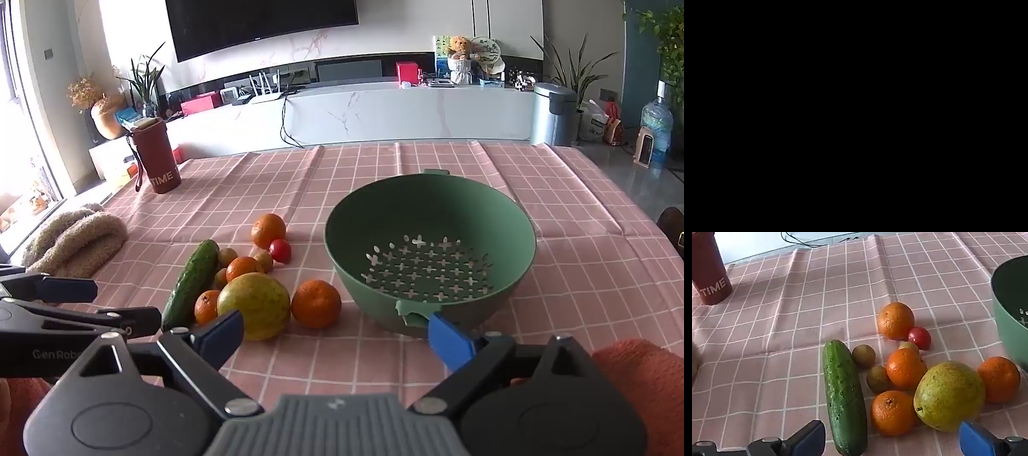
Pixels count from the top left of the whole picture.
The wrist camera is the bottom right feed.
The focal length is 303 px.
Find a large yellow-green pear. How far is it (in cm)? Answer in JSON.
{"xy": [947, 396], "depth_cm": 24.3}
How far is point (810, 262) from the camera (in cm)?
57.7
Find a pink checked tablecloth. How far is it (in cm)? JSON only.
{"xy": [817, 293], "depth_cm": 48.4}
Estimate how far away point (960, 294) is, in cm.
44.1
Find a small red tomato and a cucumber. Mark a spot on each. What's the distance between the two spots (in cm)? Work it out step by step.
Small red tomato: at (919, 338), depth ≈ 35.0 cm
Cucumber: at (845, 398), depth ≈ 27.7 cm
Difference across the image ≈ 9.6 cm
Depth difference = 35.0 − 27.7 = 7.3 cm
Straight-line distance = √(difference across the image² + depth difference²) = √(9.6² + 7.3²) = 12.1 cm
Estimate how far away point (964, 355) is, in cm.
34.9
